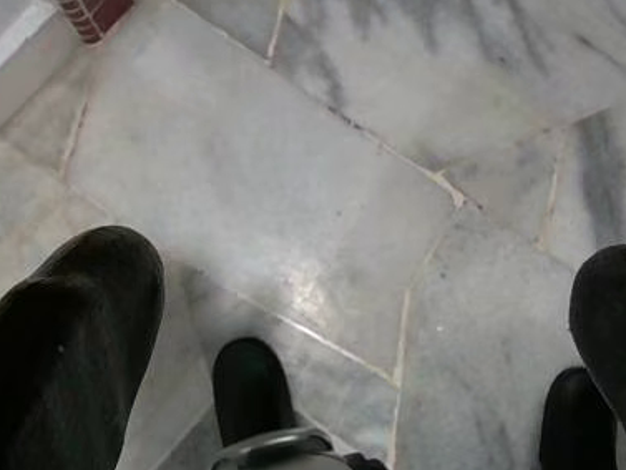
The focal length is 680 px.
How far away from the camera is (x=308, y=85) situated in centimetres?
67.6

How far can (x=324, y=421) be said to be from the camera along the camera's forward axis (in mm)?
644

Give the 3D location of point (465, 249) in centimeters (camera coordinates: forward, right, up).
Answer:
(66.9, 15.2, -1.5)

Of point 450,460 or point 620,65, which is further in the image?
point 620,65

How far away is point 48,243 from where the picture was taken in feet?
2.114

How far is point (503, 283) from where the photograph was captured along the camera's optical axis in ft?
2.192

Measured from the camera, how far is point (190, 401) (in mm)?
640

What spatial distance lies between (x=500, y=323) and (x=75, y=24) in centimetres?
49.3

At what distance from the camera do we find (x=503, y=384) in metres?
0.657

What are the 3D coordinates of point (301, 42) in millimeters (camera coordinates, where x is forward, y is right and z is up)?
(680, -12, 196)

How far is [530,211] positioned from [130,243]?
0.629 metres

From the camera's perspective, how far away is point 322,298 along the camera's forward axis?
0.657m

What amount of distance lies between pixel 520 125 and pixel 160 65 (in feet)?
1.214

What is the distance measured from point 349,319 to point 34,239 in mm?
310

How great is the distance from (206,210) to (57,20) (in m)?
0.217

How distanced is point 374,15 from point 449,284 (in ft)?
0.935

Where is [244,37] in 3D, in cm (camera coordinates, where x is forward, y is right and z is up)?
(67.6, -6.9, 20.0)

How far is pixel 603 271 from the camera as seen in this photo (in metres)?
0.099

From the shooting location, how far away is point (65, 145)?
0.653 meters
